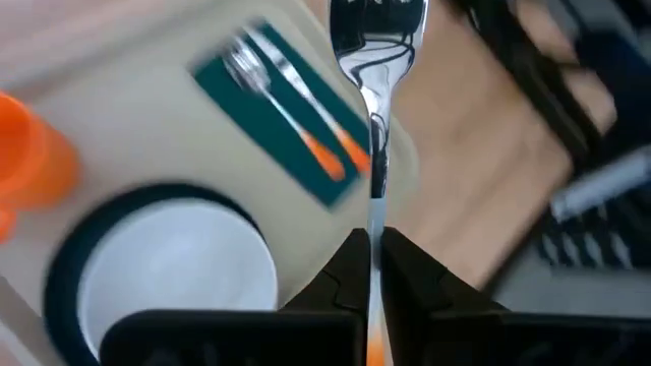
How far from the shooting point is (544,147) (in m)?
0.543

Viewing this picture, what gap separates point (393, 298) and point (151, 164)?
13.91 inches

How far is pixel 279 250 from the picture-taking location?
0.379 meters

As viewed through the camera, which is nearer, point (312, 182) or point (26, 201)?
point (26, 201)

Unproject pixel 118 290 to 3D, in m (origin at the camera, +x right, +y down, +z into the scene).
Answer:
(-0.173, 0.085, 0.268)

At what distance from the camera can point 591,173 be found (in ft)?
1.723

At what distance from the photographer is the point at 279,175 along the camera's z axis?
395mm

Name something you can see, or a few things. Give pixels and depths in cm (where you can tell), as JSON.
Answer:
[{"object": "orange grip", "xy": [373, 350]}, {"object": "steel spoon", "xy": [375, 61], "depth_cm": 10.1}]

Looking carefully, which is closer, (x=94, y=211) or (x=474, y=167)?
(x=94, y=211)

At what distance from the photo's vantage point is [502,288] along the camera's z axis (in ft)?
1.501

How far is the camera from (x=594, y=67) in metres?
0.613

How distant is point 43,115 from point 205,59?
17.6 cm

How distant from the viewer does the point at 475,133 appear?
1.644 ft

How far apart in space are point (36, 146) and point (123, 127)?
112 mm

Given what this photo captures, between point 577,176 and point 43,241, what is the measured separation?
0.734 meters

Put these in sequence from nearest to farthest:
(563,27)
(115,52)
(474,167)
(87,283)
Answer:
(87,283), (115,52), (474,167), (563,27)

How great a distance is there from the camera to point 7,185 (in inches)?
9.34

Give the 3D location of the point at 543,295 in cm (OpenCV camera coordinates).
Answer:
(33.0, 16.6, 50.0)
